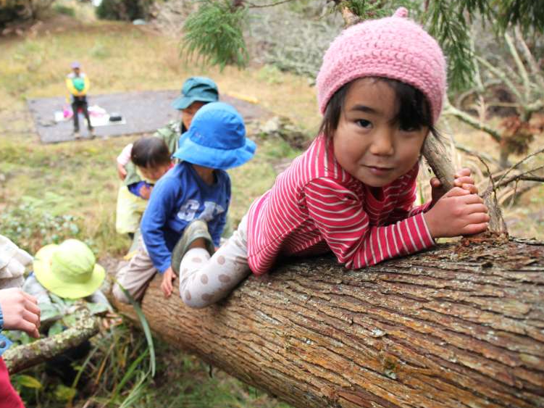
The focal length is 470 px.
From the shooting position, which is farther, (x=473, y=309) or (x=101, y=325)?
(x=101, y=325)

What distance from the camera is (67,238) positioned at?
3.87m

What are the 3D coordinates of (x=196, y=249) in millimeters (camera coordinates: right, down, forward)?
(-333, 201, 2065)

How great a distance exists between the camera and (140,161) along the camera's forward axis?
3046 mm

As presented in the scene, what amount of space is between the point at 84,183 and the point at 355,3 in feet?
15.0

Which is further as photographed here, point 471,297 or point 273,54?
point 273,54

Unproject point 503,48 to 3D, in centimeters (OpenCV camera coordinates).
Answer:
(386, -260, 803)

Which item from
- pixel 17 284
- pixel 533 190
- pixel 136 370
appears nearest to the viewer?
pixel 17 284

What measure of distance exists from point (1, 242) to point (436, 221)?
1.87 m

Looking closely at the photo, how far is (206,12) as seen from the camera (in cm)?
244

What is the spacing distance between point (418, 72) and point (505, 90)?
423 inches

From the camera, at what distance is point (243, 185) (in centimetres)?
564

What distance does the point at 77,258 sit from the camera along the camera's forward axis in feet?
8.52

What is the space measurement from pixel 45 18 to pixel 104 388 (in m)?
17.6

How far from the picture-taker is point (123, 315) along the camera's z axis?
277cm

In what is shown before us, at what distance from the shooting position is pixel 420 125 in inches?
48.9

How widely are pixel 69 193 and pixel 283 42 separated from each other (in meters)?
7.62

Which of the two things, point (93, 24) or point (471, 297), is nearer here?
point (471, 297)

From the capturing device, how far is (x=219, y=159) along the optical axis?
2.23m

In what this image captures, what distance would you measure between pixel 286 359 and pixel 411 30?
41.3 inches

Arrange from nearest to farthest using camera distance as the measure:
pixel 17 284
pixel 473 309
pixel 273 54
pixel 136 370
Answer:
pixel 473 309, pixel 17 284, pixel 136 370, pixel 273 54

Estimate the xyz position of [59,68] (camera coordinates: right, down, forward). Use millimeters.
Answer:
(-5377, -3432, 11647)

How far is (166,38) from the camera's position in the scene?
45.9 ft
